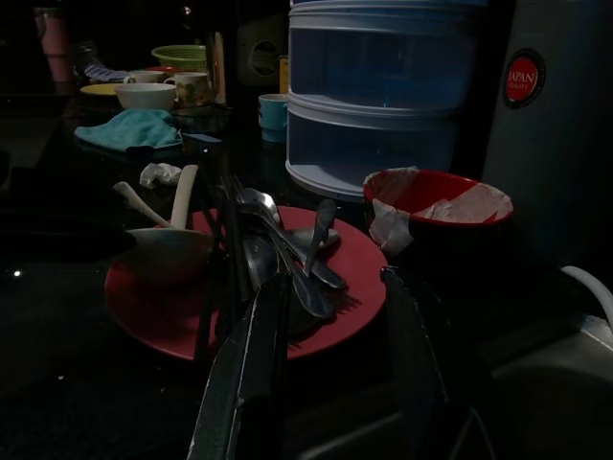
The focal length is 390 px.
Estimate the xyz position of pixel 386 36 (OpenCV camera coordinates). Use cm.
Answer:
(8.7, -19.8, 42.2)

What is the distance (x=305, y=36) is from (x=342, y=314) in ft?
1.274

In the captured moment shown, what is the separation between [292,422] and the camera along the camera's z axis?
0.230m

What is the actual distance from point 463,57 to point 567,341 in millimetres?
340

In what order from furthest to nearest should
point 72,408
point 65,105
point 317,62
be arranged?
point 65,105, point 317,62, point 72,408

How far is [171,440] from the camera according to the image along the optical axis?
19.8 cm

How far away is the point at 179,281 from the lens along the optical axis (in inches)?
11.54

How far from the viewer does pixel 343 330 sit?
25.3 cm

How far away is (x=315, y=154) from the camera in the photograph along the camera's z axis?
1.888 feet

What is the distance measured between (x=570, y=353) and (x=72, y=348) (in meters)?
0.368

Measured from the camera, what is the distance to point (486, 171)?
40.3 centimetres

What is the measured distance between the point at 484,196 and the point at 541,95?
0.321 ft

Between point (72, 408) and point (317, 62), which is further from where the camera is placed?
point (317, 62)

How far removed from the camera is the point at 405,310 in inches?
3.58

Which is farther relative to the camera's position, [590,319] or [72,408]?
[590,319]

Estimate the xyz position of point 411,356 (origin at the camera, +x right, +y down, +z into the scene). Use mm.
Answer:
(22, 29, 83)

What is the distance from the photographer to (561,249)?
13.88 inches

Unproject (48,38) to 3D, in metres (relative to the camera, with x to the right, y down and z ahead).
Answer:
(-0.771, -0.539, 1.167)

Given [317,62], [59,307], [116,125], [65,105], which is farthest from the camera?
[65,105]

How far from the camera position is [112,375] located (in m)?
0.233

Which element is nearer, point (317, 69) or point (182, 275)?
point (182, 275)

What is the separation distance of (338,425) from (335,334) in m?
0.056

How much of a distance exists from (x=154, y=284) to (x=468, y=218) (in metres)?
0.291
